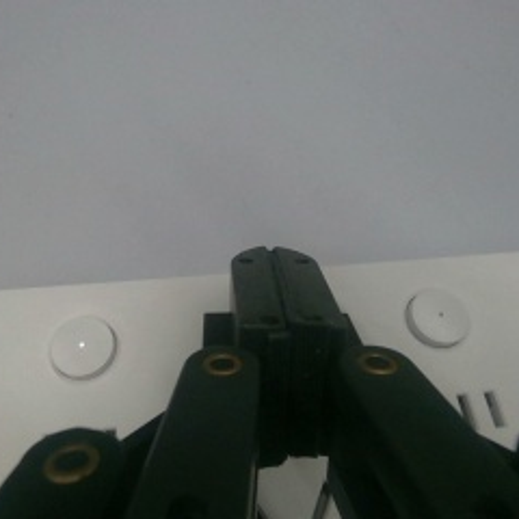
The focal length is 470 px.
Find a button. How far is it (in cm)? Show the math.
Position in the image: (83, 344)
Opposite edges: (60, 370), (106, 325)
Apparent size = √((106 − 60)² + (370 − 325)²) = 64 px
True size ≈ 1.4 cm
Distance from the camera = focal length × true size / apparent size = 470 × 1.4 / 64 = 10.3 cm
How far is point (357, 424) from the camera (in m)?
0.06
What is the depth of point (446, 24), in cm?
21.1
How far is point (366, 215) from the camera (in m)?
0.16
